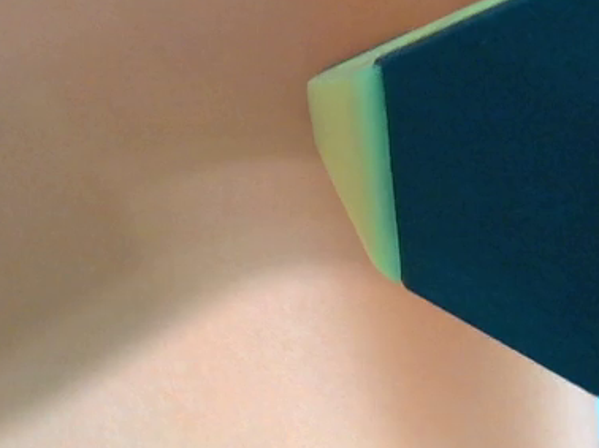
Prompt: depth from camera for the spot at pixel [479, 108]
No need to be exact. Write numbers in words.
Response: Eight centimetres.

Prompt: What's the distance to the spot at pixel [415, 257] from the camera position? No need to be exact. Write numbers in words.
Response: Ten centimetres.

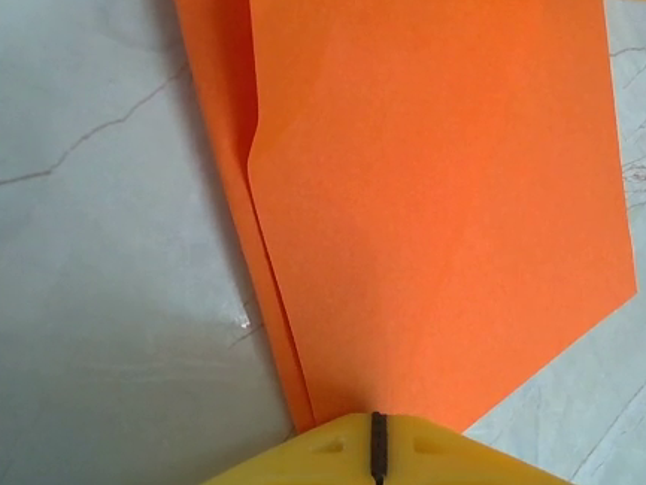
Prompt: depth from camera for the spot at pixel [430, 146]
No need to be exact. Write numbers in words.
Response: Nine centimetres.

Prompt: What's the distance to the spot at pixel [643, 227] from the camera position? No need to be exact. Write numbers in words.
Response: Fourteen centimetres.

